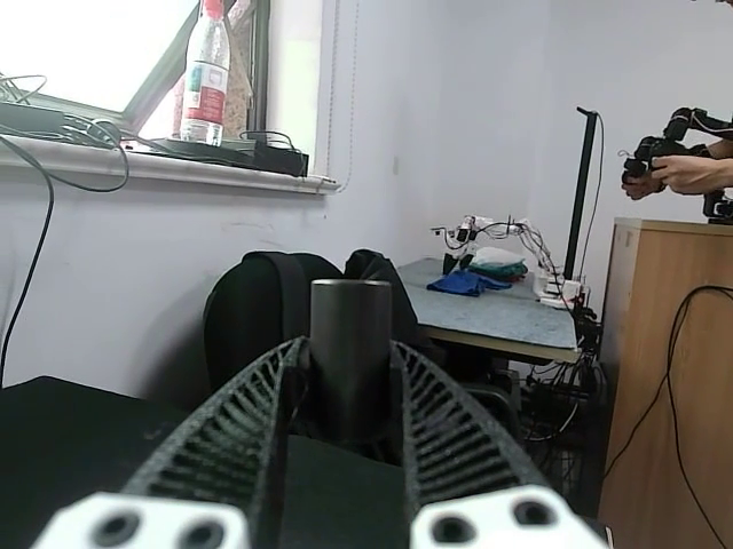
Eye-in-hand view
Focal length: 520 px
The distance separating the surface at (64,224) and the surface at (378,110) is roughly 1031 mm.
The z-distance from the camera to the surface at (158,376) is 843 mm.
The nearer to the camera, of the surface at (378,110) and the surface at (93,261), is the surface at (93,261).
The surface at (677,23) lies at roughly 1619 mm from the camera.
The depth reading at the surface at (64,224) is 663 mm.
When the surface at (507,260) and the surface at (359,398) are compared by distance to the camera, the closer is the surface at (359,398).
